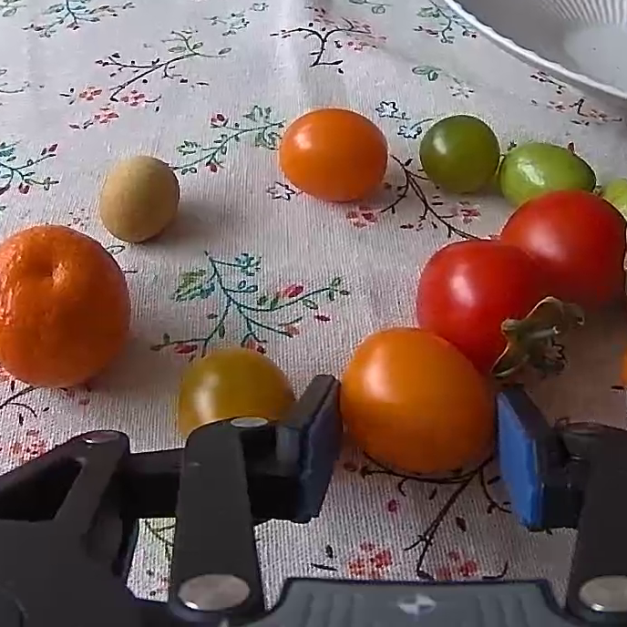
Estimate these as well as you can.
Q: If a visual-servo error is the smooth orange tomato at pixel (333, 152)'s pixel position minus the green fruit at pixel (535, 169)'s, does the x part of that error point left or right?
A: left
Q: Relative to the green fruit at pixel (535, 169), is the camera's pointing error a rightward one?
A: no
